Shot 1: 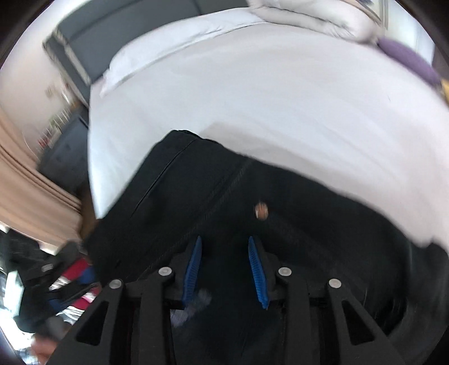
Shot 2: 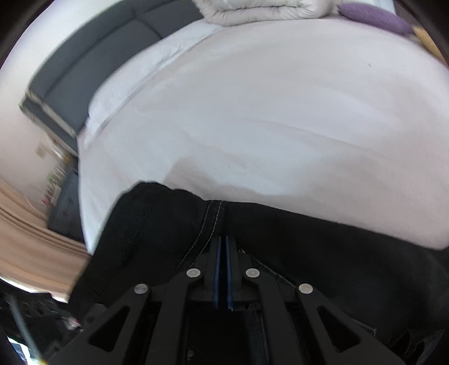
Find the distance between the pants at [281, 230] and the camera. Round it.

roughly 12 centimetres

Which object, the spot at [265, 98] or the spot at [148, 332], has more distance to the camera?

the spot at [265, 98]

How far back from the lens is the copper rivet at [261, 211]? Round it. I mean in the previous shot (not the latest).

roughly 14 centimetres

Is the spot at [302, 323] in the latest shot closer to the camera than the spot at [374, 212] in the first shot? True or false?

true

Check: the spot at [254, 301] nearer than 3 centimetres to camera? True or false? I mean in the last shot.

false

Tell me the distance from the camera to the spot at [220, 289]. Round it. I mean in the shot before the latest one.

roughly 11 centimetres

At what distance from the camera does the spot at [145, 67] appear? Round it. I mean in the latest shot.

roughly 64 centimetres

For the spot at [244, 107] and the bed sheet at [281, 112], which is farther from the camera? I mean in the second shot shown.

the spot at [244, 107]

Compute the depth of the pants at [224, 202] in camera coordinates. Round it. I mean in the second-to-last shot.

roughly 14 centimetres

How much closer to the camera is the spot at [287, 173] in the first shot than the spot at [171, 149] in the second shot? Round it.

10 centimetres

